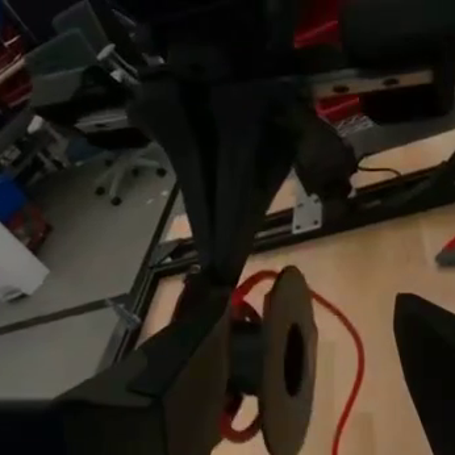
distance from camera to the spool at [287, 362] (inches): 5.9
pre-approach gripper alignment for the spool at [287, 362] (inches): left: 0.2 and down: 1.4
